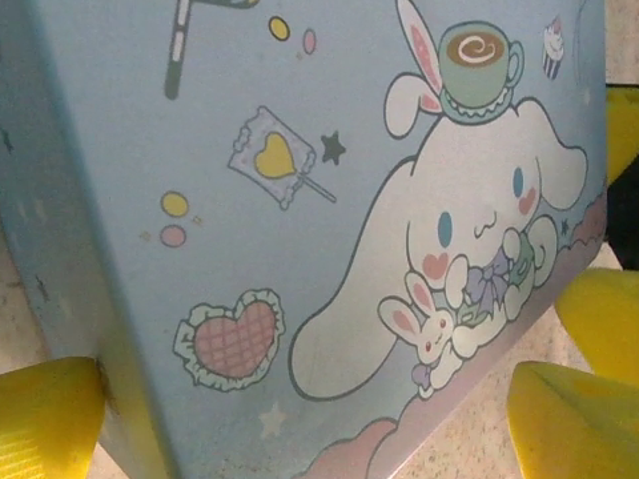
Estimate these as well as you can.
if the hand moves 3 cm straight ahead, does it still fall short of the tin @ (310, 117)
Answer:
no
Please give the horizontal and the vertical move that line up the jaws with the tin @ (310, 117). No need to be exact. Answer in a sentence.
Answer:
Translate 0 cm to the right and 5 cm up.
